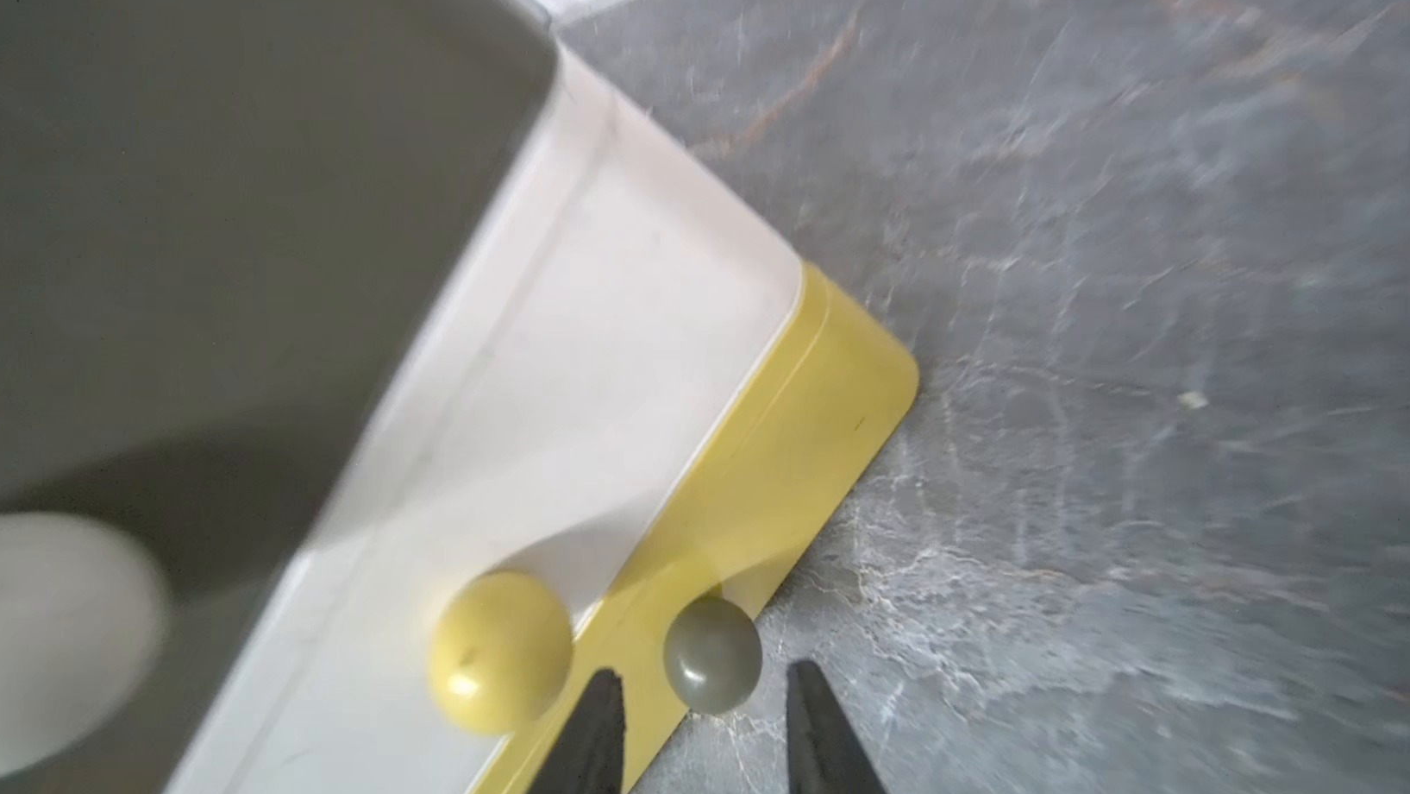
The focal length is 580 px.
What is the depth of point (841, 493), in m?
0.186
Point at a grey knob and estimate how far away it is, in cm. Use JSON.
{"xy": [713, 657], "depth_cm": 15.5}
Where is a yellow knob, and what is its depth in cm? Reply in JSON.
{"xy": [500, 653], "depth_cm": 10.7}
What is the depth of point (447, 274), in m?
0.080
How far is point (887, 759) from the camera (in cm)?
16.1
